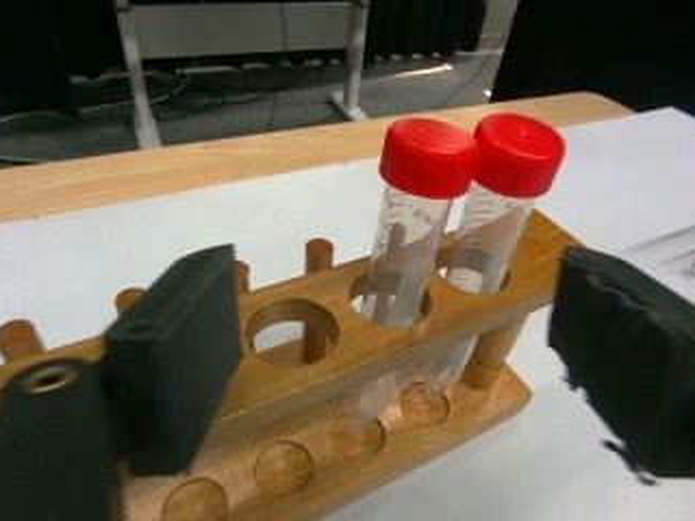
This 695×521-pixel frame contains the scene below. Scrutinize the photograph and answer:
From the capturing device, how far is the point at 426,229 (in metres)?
0.111

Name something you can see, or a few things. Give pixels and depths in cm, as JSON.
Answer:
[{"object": "wooden rack", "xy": [326, 326], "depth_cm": 12.7}]

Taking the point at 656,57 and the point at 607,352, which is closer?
the point at 607,352

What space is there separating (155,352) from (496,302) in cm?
9.9

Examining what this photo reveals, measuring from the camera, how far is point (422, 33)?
2253mm

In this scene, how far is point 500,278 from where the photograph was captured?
0.135m

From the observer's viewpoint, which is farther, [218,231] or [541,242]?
[218,231]

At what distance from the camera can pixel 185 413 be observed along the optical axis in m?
0.070

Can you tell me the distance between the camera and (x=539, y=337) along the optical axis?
0.239m

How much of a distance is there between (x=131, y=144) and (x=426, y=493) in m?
1.605

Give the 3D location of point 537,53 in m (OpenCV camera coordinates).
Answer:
(0.541, -0.590, 1.331)

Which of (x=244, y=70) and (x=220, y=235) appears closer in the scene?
(x=220, y=235)

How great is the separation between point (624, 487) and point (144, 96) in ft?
5.233

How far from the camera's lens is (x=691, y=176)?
0.391m

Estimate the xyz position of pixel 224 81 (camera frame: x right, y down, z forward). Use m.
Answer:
(-0.505, -0.738, 1.945)

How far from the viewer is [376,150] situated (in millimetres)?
411

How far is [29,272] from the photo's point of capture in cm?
24.0

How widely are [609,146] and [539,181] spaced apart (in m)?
0.376
